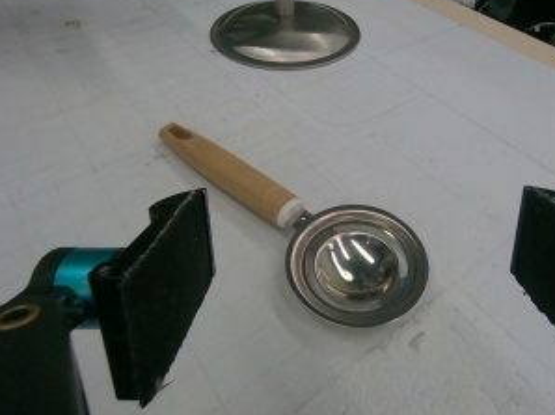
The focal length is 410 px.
[INFO] width across the wooden handle located at (216, 164): 20 mm
[INFO] distance camera to the wooden handle located at (216, 164): 243 mm
[INFO] the scoop located at (356, 255) camera depth: 213 mm
[INFO] Euclidean distance the scoop located at (356, 255) to the wooden handle located at (216, 164): 100 mm
